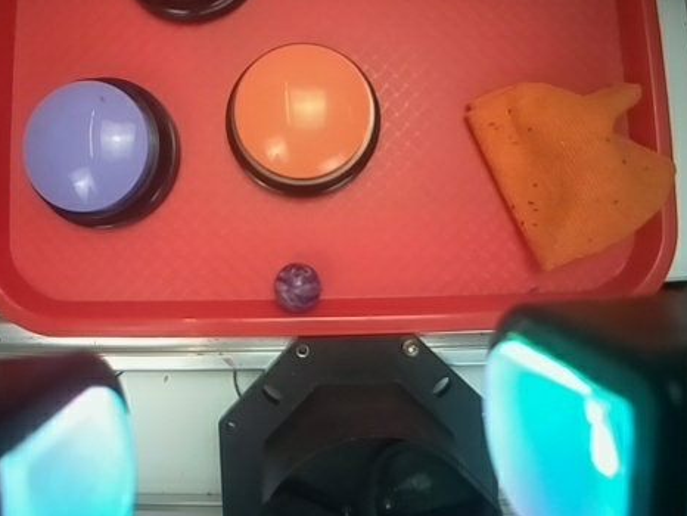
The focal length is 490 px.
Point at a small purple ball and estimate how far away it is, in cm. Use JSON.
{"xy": [297, 283], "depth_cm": 26.0}
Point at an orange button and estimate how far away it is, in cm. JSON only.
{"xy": [302, 120], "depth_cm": 25.0}
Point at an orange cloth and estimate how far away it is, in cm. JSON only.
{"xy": [571, 170], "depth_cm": 26.3}
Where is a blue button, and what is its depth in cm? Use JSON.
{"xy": [95, 148], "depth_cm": 25.0}
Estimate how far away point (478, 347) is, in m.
0.28
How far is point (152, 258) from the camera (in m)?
0.28
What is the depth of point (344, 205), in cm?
28.4
